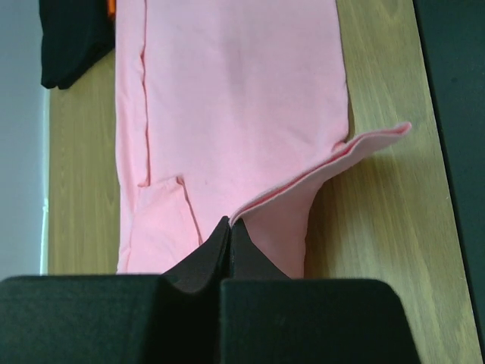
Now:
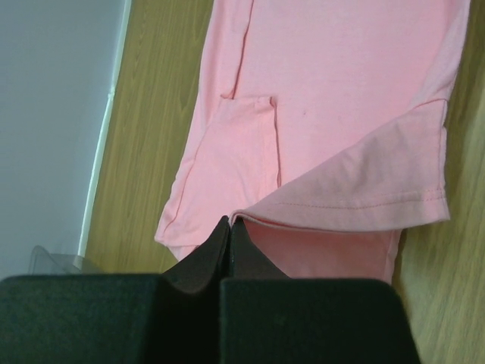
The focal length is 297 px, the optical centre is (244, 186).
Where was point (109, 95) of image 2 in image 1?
[44, 207]
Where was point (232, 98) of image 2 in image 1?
[148, 185]
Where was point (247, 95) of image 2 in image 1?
[159, 179]
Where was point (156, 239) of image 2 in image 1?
hidden
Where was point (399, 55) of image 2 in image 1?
[258, 123]
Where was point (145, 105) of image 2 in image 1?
[78, 208]
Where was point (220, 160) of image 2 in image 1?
[151, 241]
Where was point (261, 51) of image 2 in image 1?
[162, 141]
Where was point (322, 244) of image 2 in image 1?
hidden
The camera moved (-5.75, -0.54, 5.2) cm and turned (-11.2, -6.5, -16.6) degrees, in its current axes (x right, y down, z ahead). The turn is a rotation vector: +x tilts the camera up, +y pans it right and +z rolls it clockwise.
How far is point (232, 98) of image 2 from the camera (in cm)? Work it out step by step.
In image 1: (148, 185)
Lens distortion: small
Corrected for the turn = (148, 185) rotated by (11.2, 6.5, 16.6) degrees = (194, 105)
Parallax in x = 194 - 232 = -38 px
Pixels from centre = 194 - 244 = -50 px
Depth = (focal length * move right - pixels from centre * move ahead) / parallax = (297 * (-5.75) - (-50) * 5.2) / (-38) = (-1707.75 - (-260)) / (-38) = -1447.75 / (-38) = 38.1 cm
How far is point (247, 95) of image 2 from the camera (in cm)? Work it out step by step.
In image 1: (159, 179)
Lens distortion: small
Corrected for the turn = (159, 179) rotated by (11.2, 6.5, 16.6) degrees = (206, 102)
Parallax in x = 206 - 247 = -41 px
Pixels from centre = 206 - 244 = -38 px
Depth = (focal length * move right - pixels from centre * move ahead) / parallax = (297 * (-5.75) - (-38) * 5.2) / (-41) = (-1707.75 - (-197.6)) / (-41) = -1510.15 / (-41) = 36.8 cm
